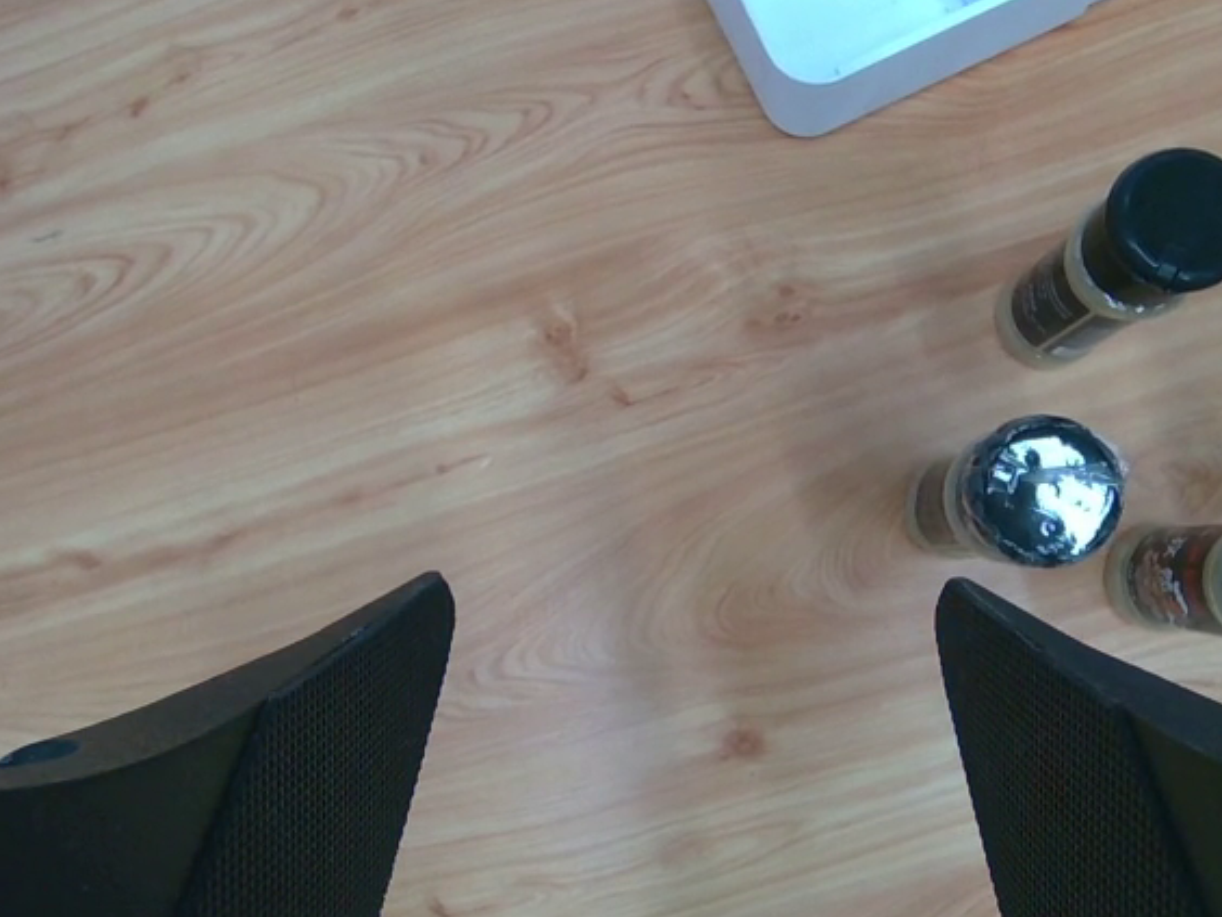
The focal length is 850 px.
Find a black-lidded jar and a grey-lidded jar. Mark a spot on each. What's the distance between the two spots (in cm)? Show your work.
Black-lidded jar: pixel (1173, 230), depth ≈ 22.9 cm
Grey-lidded jar: pixel (1034, 495), depth ≈ 22.1 cm
Offset in the image plane ≈ 8.3 cm
Depth offset = 22.9 − 22.1 = 0.8 cm
Distance = √(offset in the image plane² + depth offset²) = √(8.3² + 0.8²) = 8.3 cm
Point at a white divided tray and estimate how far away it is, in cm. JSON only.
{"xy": [837, 35], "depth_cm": 34.4}
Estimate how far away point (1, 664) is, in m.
0.33
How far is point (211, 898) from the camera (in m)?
0.08
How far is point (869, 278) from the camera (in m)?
0.34
